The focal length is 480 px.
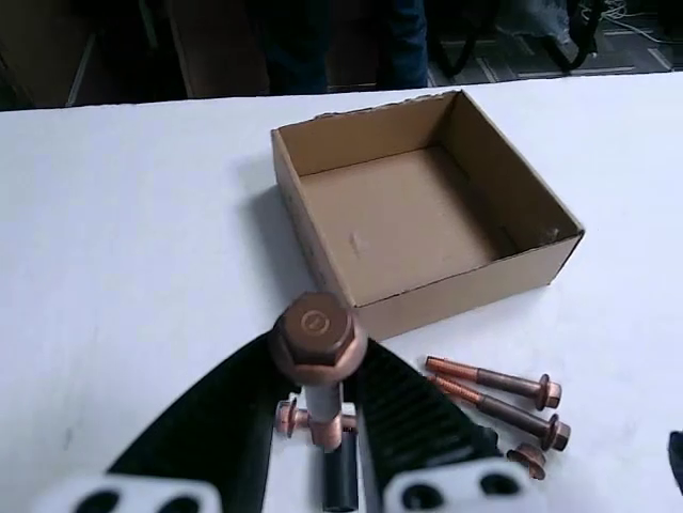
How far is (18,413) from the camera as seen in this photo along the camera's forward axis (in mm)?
261

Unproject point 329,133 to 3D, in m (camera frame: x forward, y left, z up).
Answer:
(0.362, 0.009, 0.093)

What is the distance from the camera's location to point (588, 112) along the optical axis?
443 millimetres

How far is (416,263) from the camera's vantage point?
33.1 centimetres

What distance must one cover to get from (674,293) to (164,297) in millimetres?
340

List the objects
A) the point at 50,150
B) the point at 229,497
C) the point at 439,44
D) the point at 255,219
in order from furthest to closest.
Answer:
the point at 439,44 → the point at 50,150 → the point at 255,219 → the point at 229,497

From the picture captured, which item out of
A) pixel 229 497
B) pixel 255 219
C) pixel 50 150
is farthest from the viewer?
pixel 50 150

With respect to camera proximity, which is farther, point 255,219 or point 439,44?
point 439,44

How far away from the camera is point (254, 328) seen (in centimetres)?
29.8

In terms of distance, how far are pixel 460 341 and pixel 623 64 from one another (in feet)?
6.739

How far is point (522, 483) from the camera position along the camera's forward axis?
0.075 meters

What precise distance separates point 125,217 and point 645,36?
2.386m

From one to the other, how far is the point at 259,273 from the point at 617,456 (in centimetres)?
23.5

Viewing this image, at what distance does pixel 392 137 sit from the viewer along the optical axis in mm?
383

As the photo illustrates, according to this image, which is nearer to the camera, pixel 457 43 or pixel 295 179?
pixel 295 179

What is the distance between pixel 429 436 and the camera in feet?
0.292

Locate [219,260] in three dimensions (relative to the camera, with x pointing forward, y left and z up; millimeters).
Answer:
(329, 83, -2)

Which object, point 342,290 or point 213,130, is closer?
point 342,290

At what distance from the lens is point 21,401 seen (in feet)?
0.869

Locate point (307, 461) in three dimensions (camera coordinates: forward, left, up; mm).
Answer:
(253, 18, -107)

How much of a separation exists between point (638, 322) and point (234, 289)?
0.864 feet

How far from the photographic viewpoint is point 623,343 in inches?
11.96

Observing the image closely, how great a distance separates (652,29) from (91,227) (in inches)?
98.30
